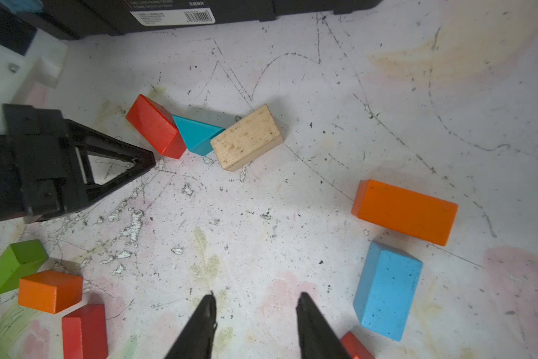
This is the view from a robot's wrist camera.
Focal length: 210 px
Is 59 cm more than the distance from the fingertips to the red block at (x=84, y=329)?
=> Yes
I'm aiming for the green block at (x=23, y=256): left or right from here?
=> left
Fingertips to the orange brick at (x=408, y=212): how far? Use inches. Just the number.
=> 5.2
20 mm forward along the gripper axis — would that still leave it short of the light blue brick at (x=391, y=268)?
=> Yes
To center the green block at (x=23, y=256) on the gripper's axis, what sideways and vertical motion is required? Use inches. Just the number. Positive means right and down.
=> -11.1, 3.9
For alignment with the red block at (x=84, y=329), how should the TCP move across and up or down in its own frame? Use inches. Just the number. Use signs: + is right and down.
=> -7.2, 5.7
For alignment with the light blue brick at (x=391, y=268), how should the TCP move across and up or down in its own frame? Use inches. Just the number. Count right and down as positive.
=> 4.0, 1.3
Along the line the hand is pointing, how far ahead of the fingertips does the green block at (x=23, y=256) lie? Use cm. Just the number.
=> 13.0
